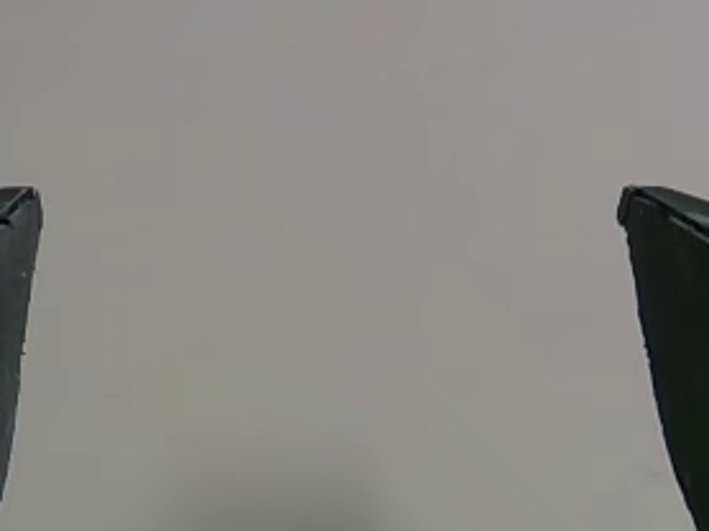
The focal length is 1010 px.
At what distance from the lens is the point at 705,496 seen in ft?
0.350

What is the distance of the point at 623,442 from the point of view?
195 millimetres

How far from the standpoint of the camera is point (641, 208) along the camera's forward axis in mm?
122

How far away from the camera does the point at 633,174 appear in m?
0.252

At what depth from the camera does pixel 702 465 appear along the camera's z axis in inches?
4.22
